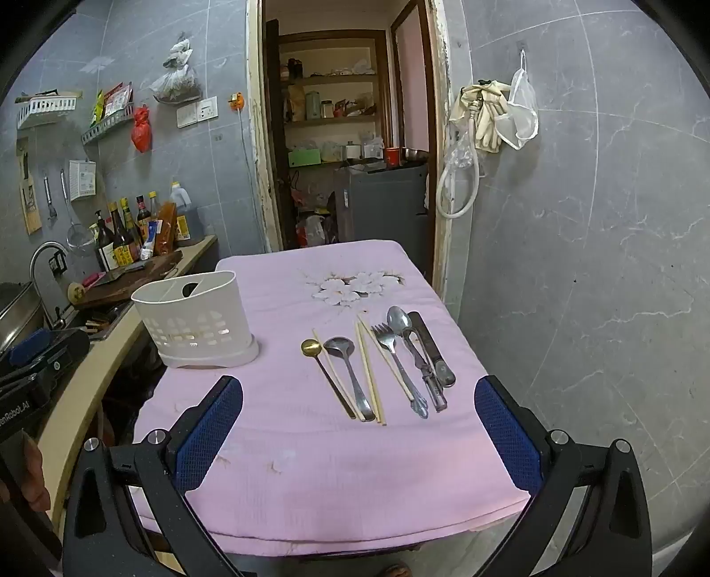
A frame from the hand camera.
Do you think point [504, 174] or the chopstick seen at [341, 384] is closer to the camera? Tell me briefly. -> The closer one is the chopstick seen at [341, 384].
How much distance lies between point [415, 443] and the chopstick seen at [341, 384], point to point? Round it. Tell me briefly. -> Straight line: 5 inches.
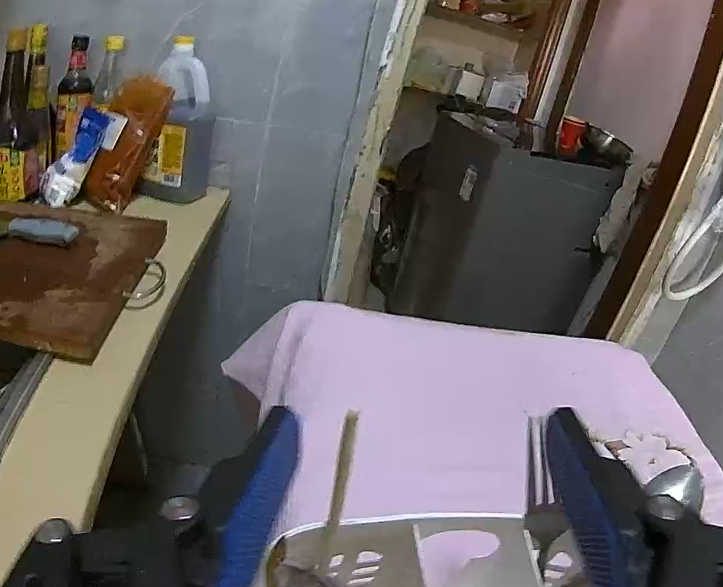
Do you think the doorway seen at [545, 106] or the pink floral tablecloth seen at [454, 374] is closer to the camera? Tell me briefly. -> The closer one is the pink floral tablecloth.
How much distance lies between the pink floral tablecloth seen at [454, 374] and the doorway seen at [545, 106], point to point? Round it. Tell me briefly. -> Straight line: 70 inches.
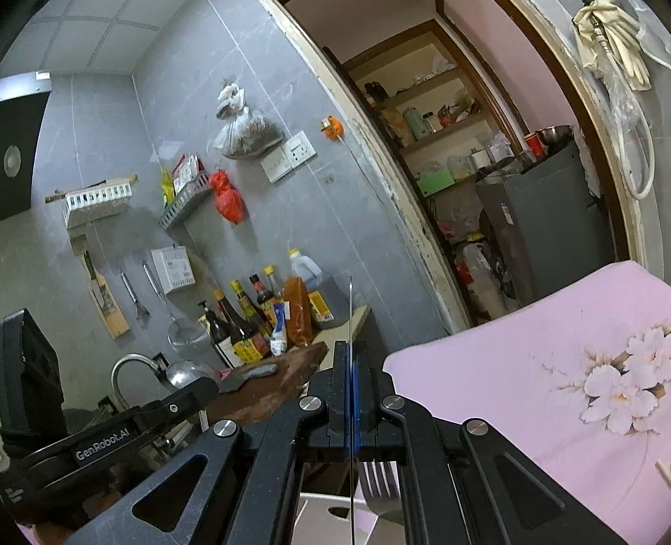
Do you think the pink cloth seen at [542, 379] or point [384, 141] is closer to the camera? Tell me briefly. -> The closer one is the pink cloth seen at [542, 379].
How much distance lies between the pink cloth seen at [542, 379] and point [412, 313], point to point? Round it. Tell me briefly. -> Straight line: 22 inches.
